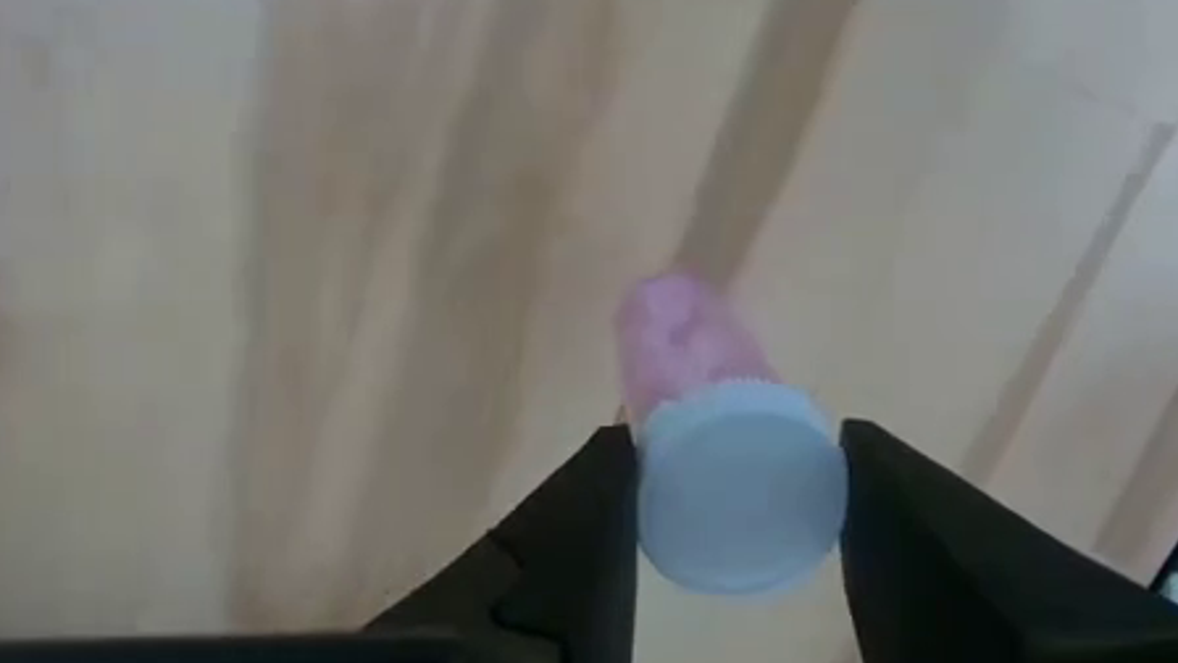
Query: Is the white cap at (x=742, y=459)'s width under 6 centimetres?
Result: yes
